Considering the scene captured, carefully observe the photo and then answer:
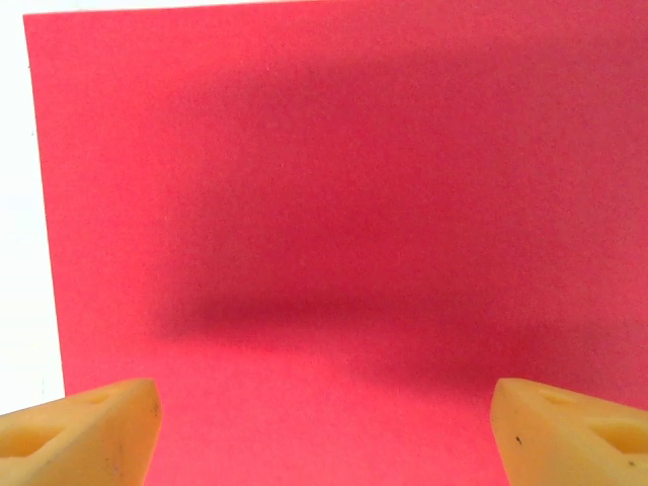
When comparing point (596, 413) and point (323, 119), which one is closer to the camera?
point (596, 413)

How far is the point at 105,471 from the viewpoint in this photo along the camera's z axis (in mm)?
72

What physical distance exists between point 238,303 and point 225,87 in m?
0.056

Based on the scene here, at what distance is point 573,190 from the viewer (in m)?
0.093

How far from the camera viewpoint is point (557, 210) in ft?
0.310

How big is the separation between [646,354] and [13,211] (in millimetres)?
173

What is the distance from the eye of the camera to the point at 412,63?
0.093 m

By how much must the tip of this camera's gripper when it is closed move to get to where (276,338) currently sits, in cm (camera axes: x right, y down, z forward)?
(-1.4, -1.0, 1.5)

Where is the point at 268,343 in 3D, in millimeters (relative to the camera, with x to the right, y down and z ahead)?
(-15, 26, 109)

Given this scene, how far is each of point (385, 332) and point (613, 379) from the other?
5.8 cm

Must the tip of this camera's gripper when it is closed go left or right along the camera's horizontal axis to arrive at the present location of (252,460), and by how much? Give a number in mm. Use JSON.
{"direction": "left", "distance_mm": 22}

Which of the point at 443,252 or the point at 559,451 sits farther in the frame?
the point at 443,252

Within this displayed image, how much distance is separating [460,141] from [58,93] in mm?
105

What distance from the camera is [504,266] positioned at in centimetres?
9.8

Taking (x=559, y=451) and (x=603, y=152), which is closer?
(x=559, y=451)

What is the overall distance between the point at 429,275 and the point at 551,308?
0.102 feet

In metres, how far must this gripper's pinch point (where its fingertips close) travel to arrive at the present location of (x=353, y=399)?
0.018

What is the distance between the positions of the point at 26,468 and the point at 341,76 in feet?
0.311

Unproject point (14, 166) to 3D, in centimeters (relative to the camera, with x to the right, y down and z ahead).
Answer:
(-8.6, -2.2, 10.9)

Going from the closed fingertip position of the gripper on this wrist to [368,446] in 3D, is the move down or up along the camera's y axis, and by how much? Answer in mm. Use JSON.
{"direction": "down", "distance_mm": 20}

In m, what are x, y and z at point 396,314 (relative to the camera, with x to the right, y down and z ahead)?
(0.019, 0.017, 0.103)

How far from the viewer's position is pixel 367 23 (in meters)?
0.093

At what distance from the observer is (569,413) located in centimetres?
7.1

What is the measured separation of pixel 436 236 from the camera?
0.099 metres

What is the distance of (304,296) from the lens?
0.347 feet
